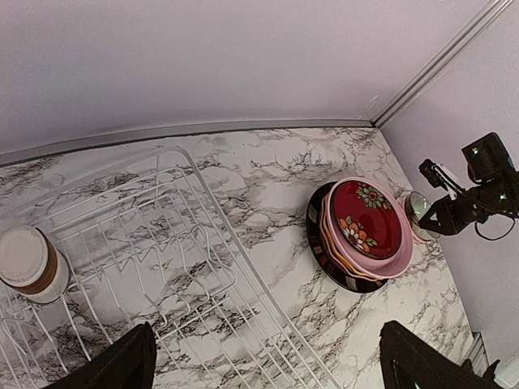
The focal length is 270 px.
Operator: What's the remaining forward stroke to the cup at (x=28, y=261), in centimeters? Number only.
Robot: 8.8
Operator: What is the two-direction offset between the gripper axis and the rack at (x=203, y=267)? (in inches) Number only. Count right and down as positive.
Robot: [-3.5, 6.1]
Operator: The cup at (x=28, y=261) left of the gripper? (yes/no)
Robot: yes
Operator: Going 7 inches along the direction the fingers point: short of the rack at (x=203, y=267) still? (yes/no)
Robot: yes
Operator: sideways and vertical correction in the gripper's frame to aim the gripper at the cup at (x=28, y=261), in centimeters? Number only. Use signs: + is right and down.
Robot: [-23.0, 4.6]
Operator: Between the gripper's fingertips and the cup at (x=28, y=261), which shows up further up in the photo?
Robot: the cup at (x=28, y=261)
